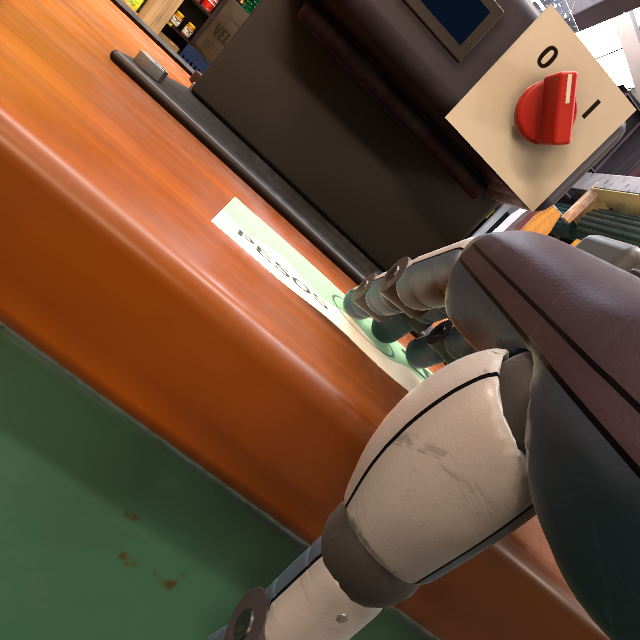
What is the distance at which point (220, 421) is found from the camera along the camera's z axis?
0.360 ft

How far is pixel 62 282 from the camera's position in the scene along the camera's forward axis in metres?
0.099

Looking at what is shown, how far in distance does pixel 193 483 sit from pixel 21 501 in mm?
42

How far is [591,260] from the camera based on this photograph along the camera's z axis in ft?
0.292

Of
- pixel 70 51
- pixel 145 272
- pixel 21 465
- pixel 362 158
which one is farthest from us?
pixel 362 158

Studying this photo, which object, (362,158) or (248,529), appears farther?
(362,158)

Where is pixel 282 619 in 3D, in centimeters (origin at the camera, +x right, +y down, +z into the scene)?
(-0.7, 5.2, 9.2)

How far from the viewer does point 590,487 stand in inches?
2.24

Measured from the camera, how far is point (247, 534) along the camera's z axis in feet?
0.442

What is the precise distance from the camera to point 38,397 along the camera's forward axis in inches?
4.74

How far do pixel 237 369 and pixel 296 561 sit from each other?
0.038 meters

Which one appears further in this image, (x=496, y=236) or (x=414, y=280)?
(x=414, y=280)

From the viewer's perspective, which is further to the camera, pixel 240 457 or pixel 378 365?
pixel 378 365

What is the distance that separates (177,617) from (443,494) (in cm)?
10.3

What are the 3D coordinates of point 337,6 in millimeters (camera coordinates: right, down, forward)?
(10, -173, 292)

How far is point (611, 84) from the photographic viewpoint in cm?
29.8

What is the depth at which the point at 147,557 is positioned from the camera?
136 mm

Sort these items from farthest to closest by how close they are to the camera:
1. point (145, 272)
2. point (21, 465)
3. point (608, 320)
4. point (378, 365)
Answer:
point (378, 365) → point (21, 465) → point (145, 272) → point (608, 320)

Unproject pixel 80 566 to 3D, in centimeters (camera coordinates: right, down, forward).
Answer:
(-6.2, 6.3, 13.6)

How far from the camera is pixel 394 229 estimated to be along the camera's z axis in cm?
40.0

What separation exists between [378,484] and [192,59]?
15.466 feet

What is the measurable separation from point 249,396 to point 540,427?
0.060 metres

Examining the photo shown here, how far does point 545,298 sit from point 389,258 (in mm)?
330
